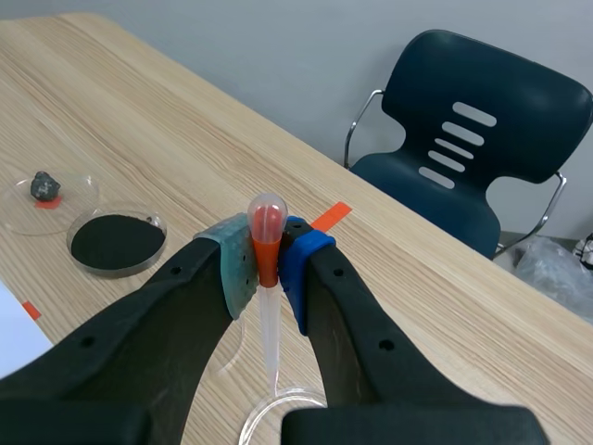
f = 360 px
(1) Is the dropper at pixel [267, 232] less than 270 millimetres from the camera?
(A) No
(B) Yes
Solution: (B)
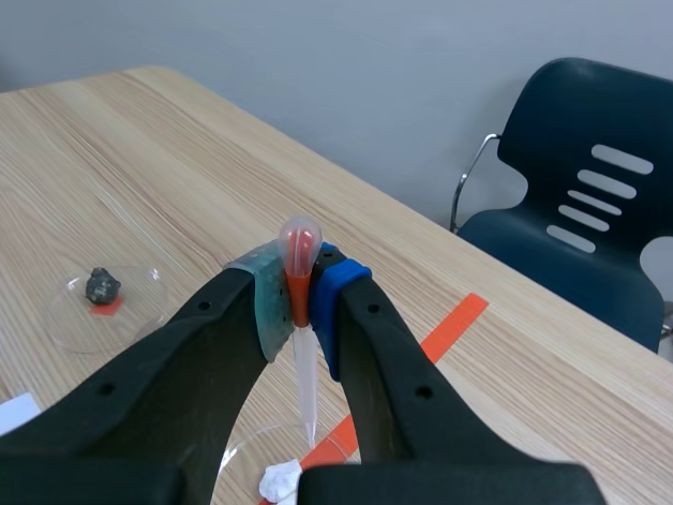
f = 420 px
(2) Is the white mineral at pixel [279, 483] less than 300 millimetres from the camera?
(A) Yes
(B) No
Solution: (A)
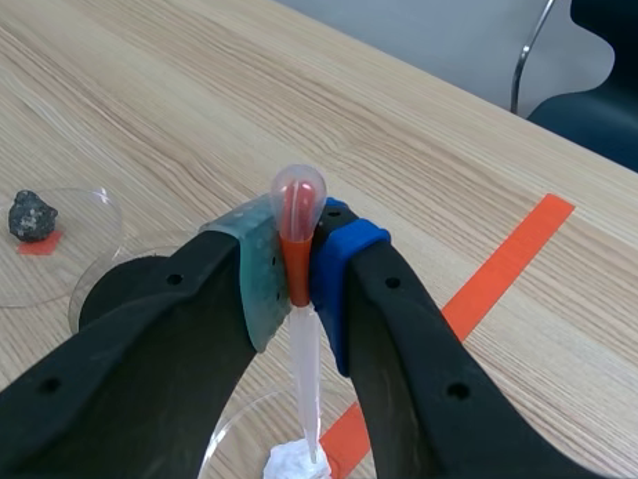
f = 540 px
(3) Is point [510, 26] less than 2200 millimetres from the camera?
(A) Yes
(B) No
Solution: (A)
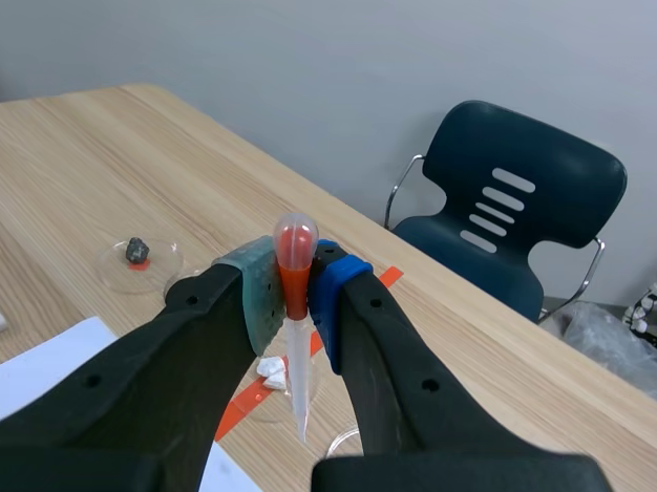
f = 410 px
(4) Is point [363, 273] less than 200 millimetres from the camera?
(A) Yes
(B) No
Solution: (A)
